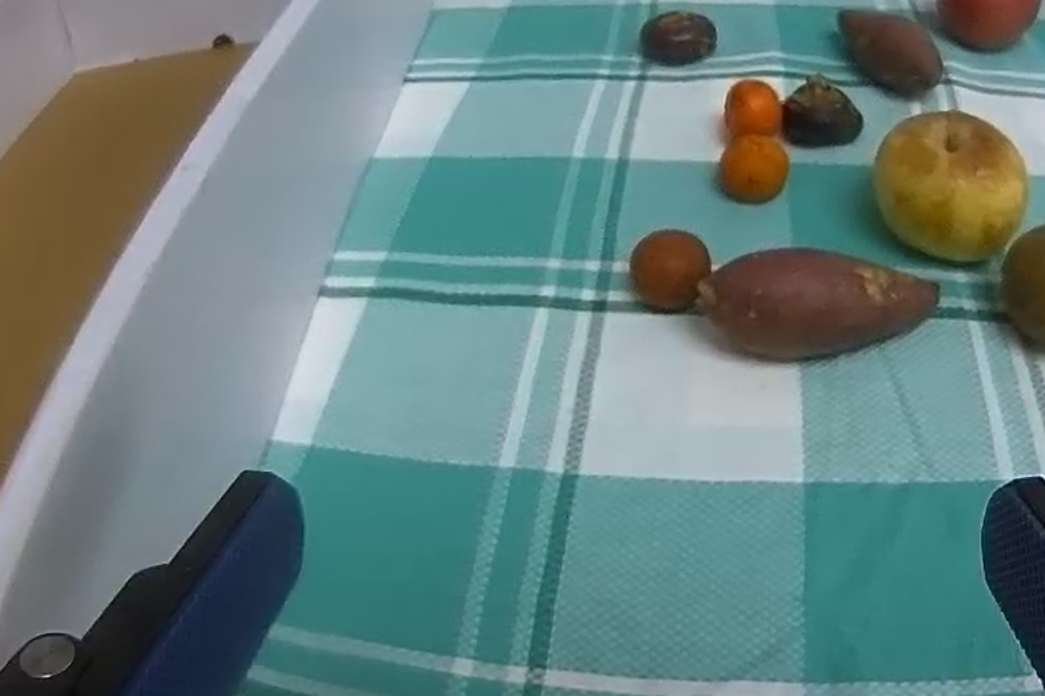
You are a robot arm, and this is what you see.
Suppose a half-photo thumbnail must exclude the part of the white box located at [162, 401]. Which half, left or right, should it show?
right
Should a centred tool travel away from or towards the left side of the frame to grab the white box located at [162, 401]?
towards
